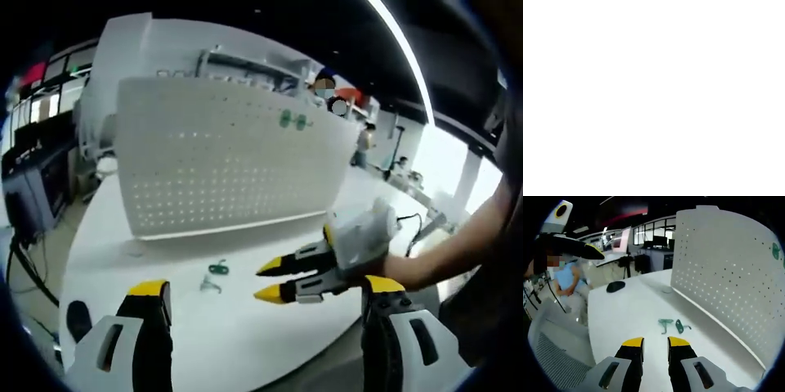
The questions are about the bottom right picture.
1. In the actual world, point column 640, row 333 is how far from the black mouse at column 616, row 287? Report lengths in cm.
26.5 cm
2. camera to the black mouse at column 616, row 287 distance pls
Report lengths in cm.
38.4 cm
3. Please estimate how far point column 675, row 270 lies from point column 619, row 339. Report lengths in cm.
33.2 cm
4. Who's farther from the camera here, point column 694, row 240 or point column 601, row 306?
point column 601, row 306
5. does point column 640, row 333 sit closer to the lens than point column 675, row 270 does
yes
